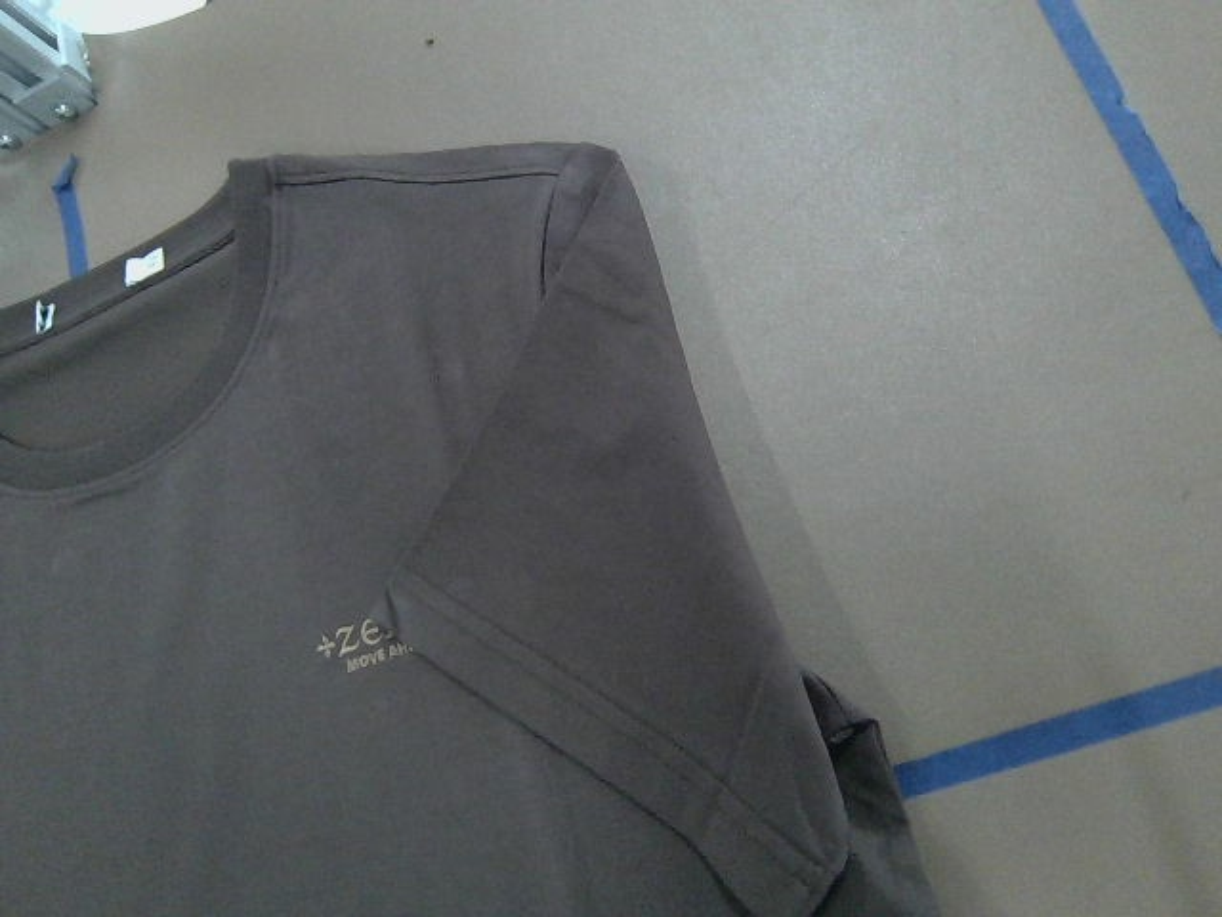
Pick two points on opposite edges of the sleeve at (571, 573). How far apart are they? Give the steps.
Physical size ≈ 12.6 cm
Edge pixels: (399, 634), (736, 516)
Apparent size = √((736 − 399)² + (634 − 516)²) = 357 px
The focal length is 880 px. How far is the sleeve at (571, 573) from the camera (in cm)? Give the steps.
Distance = focal length × physical size ÷ apparent size = 880 × 12.6 ÷ 357 = 31.1 cm
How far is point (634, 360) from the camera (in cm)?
31.1
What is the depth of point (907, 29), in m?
0.32
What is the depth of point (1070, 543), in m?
0.26
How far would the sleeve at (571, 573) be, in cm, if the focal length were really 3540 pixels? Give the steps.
Distance = focal length × physical size ÷ apparent size = 3540 × 12.6 ÷ 357 = 124.9 cm
